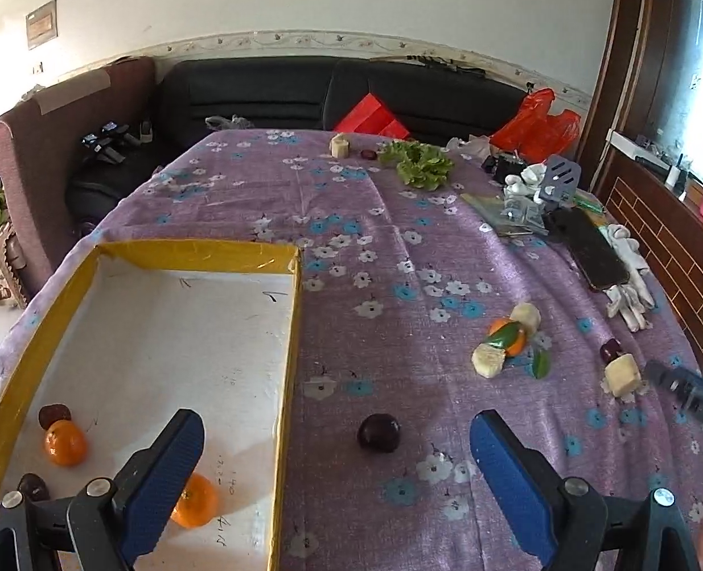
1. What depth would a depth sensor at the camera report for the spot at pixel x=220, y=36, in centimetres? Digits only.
133.3
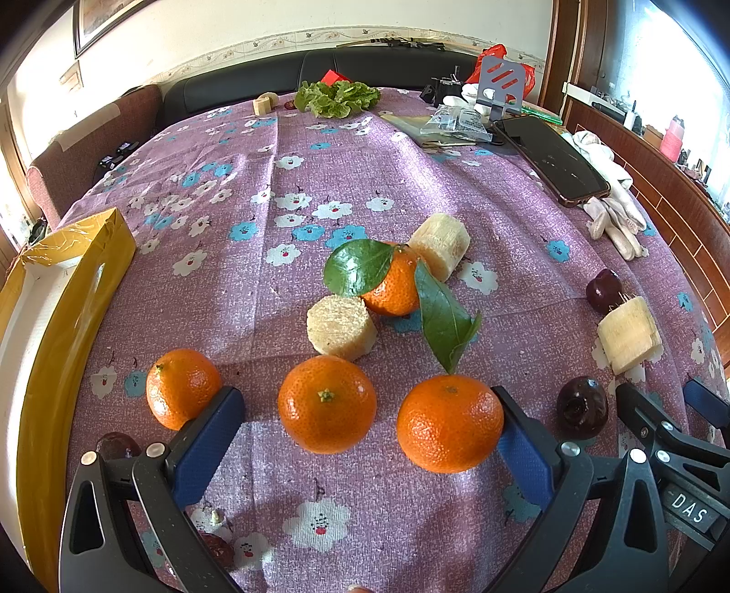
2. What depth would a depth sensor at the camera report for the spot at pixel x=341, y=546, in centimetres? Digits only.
7.6
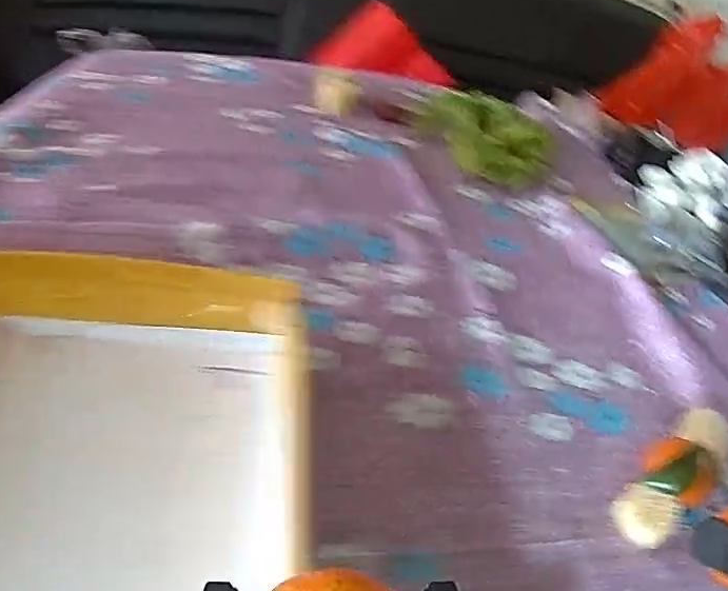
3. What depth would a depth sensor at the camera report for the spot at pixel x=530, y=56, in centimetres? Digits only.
146.5
